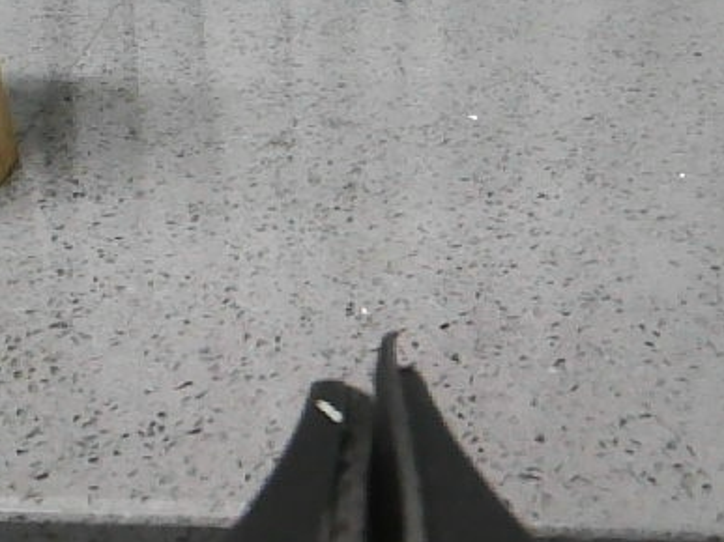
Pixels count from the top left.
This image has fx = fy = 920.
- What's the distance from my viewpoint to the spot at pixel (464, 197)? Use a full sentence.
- The distance between the camera and the spot at pixel (464, 197) comes out to 26.9 cm.
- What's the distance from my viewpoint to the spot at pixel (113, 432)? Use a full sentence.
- The distance between the camera and the spot at pixel (113, 432) comes out to 19.7 cm.
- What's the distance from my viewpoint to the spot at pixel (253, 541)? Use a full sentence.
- The distance between the camera and the spot at pixel (253, 541) comes out to 8.0 cm.
